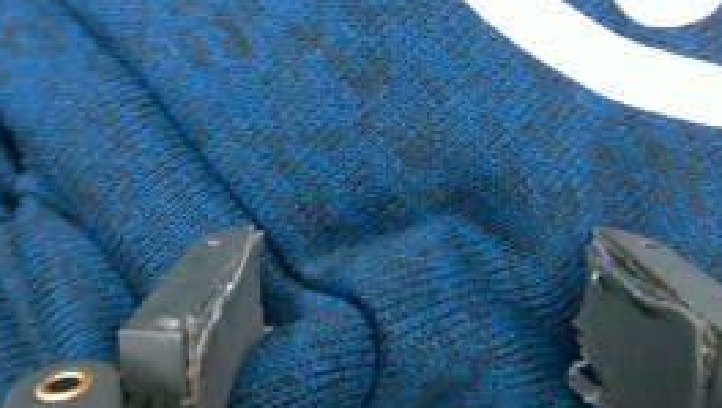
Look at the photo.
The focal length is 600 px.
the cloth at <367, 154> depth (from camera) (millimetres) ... 125
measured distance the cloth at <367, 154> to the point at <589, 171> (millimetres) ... 44
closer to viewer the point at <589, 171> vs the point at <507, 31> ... point at <589, 171>
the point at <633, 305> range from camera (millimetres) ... 80
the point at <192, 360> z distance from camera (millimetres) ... 68
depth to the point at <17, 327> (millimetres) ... 115
